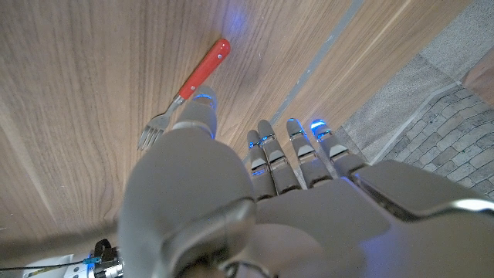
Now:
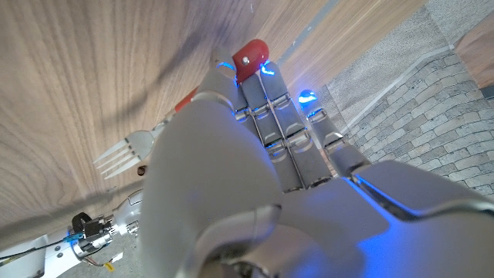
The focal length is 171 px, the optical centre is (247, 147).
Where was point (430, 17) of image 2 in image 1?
[428, 62]
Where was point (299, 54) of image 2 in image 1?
[305, 92]
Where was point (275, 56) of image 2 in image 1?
[283, 93]
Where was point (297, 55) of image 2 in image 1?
[303, 93]
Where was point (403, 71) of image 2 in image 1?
[416, 108]
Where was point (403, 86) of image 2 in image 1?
[420, 121]
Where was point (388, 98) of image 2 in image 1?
[408, 134]
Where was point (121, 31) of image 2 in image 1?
[178, 68]
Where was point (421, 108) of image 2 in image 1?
[446, 140]
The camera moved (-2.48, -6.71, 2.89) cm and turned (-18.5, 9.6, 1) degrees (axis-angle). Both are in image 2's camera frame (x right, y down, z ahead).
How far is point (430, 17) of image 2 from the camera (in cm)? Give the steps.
In image 1: (428, 62)
Lens distortion: small, but non-square pixels can throw off triangulation
Depth ≈ 34.7 cm
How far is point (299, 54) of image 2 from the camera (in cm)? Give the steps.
In image 1: (305, 92)
Lens distortion: small, but non-square pixels can throw off triangulation
Depth ≈ 26.9 cm
